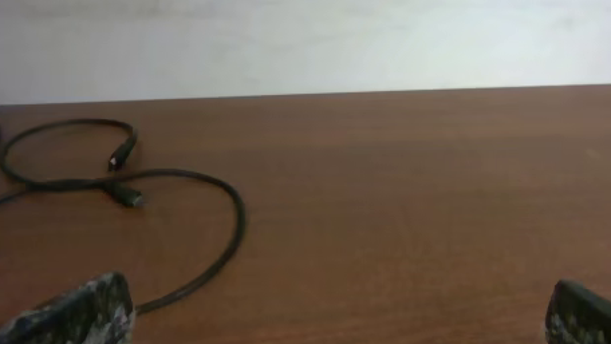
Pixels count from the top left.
what depth is the spot at pixel <82, 173> at

468 mm

What is the distance between the camera and the spot at pixel <304, 214>?

397 mm

Using depth, how far is the spot at pixel <63, 55> from the spot at pixel <373, 114>?

408 mm

